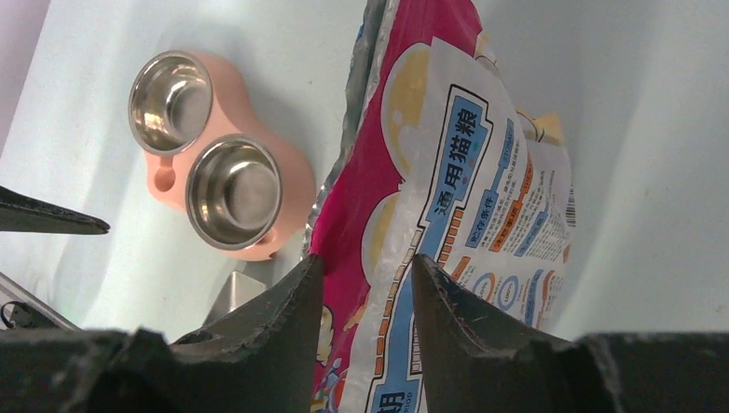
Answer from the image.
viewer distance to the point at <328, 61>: 49.5 cm
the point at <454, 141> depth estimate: 17.9 cm
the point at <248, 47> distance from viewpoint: 53.6 cm
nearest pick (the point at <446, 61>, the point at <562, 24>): the point at <446, 61>
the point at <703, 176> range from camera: 36.0 cm
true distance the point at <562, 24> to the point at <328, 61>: 26.2 cm
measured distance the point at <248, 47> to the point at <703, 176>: 53.0 cm
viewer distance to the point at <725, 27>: 36.3 cm
